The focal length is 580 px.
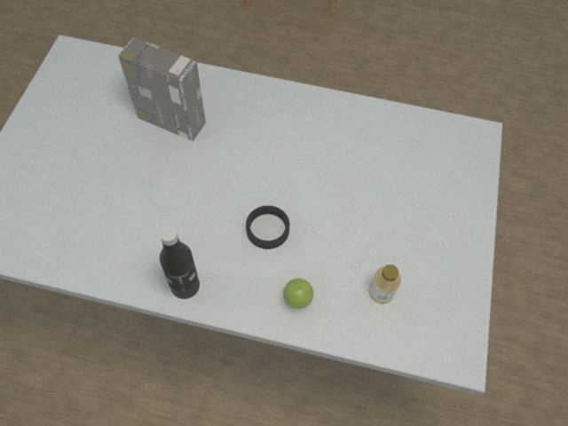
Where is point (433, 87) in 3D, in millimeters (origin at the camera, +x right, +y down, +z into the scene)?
(623, -523, 2401)

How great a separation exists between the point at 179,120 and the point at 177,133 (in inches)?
2.41

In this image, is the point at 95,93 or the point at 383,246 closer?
the point at 383,246

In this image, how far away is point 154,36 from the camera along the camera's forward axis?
2.504 m

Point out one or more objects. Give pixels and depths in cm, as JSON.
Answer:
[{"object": "bottle", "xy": [177, 264], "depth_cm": 103.2}, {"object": "box", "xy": [163, 88], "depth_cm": 122.6}]

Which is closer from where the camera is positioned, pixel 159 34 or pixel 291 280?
pixel 291 280

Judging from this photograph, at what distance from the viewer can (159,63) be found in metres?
1.195

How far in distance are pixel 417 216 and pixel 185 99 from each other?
563 mm

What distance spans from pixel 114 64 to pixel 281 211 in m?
0.613

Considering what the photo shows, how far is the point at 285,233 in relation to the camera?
1.213m

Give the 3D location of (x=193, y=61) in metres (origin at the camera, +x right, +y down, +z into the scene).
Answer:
(-0.189, -0.315, 1.200)

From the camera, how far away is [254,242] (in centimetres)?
121.4

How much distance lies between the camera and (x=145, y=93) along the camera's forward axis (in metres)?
1.275

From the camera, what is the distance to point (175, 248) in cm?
99.7

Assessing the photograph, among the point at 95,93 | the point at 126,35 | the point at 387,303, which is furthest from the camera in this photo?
the point at 126,35

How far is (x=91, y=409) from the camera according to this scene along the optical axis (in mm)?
1738

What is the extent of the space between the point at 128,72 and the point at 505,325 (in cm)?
142.2

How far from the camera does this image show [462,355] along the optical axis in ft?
3.672
